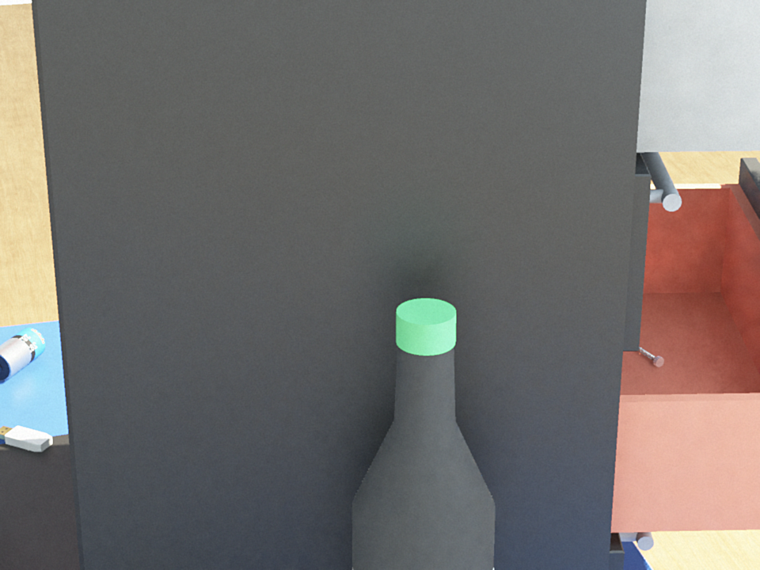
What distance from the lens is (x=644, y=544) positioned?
1.127 metres

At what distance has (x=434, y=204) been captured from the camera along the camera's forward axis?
91.4 centimetres

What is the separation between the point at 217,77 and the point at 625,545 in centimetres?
52.3

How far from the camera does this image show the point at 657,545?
2827 millimetres

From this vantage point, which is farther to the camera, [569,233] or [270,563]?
[270,563]

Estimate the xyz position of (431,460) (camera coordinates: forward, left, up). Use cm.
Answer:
(90.5, -2.6, -8.9)

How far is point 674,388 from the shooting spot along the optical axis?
3.851ft

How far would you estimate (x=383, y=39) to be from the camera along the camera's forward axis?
87.5 cm

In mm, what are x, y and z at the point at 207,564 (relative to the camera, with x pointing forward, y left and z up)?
(1004, 97, -158)

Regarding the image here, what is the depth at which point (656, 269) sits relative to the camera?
4.254 ft

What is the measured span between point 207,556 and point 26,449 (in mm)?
393

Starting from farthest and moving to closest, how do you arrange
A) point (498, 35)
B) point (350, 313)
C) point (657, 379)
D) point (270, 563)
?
point (657, 379) → point (270, 563) → point (350, 313) → point (498, 35)

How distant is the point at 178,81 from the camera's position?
88.1cm

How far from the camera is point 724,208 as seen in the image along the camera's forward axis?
4.192 ft

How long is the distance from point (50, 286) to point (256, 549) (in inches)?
108.68

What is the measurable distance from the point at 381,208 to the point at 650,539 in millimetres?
338

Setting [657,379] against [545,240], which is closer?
[545,240]

